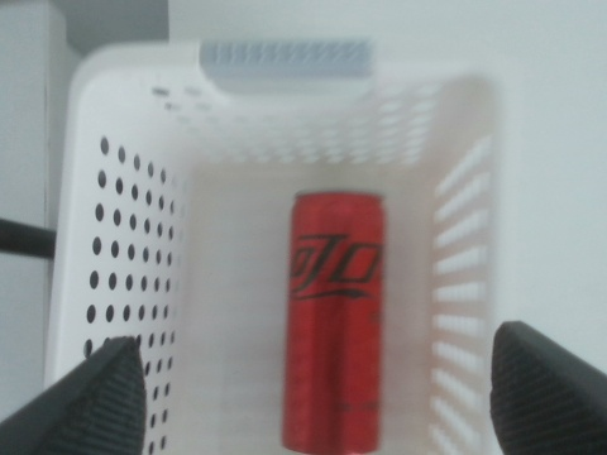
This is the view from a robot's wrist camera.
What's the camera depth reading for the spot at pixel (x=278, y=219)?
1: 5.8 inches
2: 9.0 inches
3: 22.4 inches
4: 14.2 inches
4
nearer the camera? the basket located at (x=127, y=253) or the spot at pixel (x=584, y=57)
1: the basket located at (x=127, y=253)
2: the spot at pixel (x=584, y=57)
1
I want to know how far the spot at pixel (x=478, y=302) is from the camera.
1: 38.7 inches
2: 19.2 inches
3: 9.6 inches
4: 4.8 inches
3
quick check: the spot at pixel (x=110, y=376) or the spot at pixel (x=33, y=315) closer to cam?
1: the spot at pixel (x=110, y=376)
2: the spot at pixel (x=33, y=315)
1
